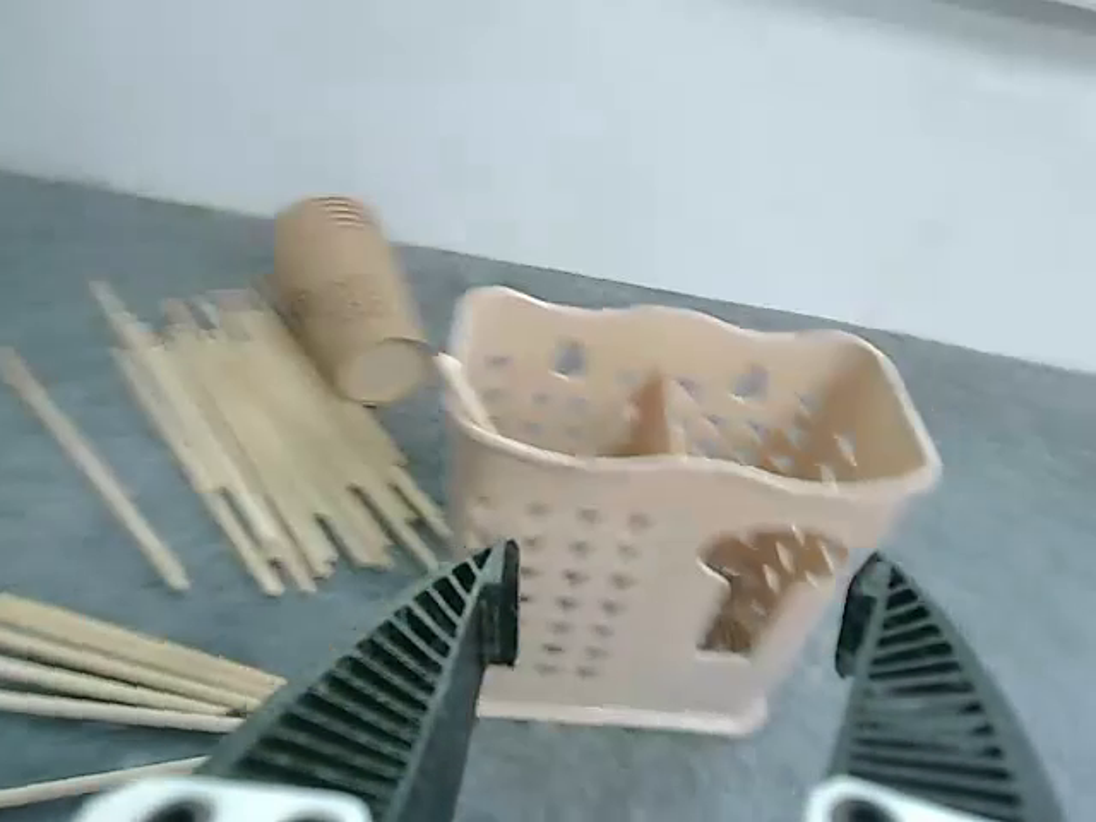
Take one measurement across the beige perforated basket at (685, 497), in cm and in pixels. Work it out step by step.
Real span ≈ 17.2 cm
Edges: (663, 728), (697, 313)
Span in pixels = √((697 - 663)² + (728 - 313)²) = 416 px
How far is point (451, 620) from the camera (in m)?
0.103
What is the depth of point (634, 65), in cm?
49.2
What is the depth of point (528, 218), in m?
0.565
